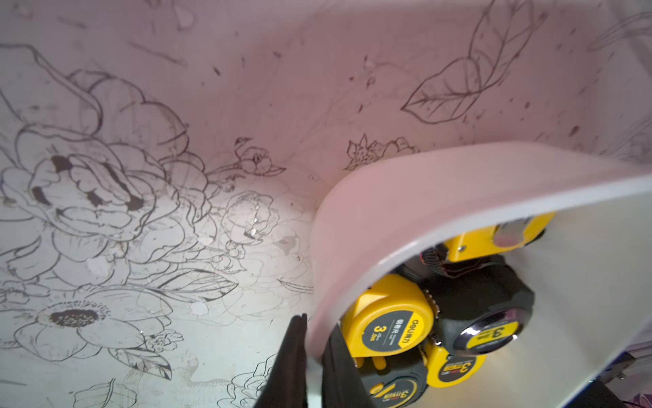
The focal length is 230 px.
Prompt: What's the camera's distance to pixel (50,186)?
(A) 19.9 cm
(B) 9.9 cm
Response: (B)

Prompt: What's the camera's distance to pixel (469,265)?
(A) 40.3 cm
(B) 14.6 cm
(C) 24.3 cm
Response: (B)

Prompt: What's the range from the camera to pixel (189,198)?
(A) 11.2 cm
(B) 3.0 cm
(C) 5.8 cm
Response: (A)

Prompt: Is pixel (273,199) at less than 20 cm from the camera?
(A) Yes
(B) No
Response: (A)

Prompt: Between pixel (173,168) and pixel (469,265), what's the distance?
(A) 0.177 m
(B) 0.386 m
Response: (A)

